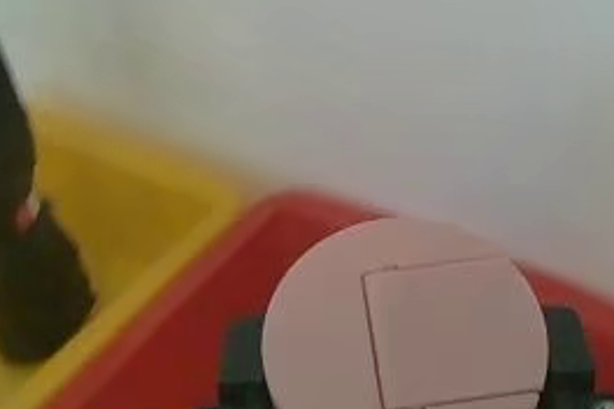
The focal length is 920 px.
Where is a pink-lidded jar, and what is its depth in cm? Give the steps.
Pixel: (403, 331)
Edge pixels: (267, 385), (546, 368)
Apparent span = √((546 - 267)² + (385 - 368)²) = 280 px
Real span ≈ 4.7 cm
Depth = focal length · real span / apparent span = 920 · 4.7 / 280 = 15.4 cm
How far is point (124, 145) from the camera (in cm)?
38.9
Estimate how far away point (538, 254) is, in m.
0.346
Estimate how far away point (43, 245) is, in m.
0.335
